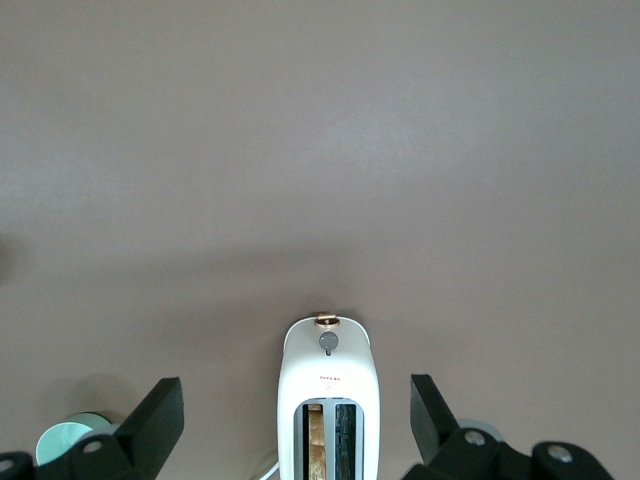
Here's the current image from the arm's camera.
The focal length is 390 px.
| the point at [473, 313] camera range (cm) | 63 |
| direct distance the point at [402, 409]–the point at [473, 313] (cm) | 20 |
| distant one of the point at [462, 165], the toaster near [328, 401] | point at [462, 165] |
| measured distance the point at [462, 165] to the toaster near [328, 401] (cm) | 39 |
